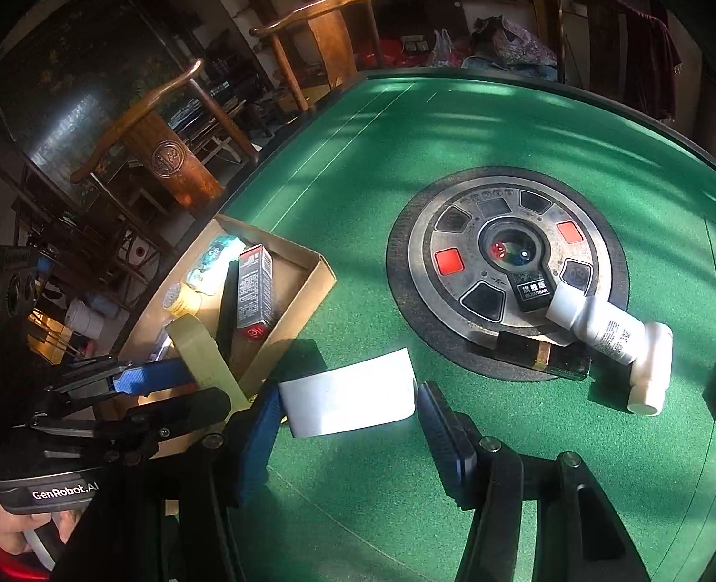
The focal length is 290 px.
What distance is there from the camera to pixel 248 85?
139.0cm

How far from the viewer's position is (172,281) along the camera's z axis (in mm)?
324

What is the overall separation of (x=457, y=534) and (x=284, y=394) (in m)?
0.156

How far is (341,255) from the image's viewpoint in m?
0.286

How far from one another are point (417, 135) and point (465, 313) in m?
0.274

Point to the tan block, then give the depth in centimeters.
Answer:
(201, 353), 13.4 centimeters

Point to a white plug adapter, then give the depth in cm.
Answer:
[353,396], 9.5 cm

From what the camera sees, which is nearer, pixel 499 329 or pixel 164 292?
pixel 499 329

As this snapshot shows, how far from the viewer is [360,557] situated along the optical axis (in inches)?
5.57

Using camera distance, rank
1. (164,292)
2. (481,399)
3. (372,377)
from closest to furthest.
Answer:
(372,377) → (481,399) → (164,292)

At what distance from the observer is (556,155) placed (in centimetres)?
26.8

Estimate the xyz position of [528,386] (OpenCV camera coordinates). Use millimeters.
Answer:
(120, 64, 172)

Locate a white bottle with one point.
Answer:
(606, 334)

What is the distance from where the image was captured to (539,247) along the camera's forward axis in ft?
0.718

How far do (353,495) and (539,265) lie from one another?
232mm

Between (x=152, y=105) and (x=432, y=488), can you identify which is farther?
(x=152, y=105)

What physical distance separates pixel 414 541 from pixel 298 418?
0.462 feet

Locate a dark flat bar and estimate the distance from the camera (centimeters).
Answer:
[544, 355], 16.2 centimeters

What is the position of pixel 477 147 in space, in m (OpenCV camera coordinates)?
(0.149, -0.179, 0.311)

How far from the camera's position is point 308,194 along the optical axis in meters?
0.360

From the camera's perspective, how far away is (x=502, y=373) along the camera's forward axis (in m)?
0.183
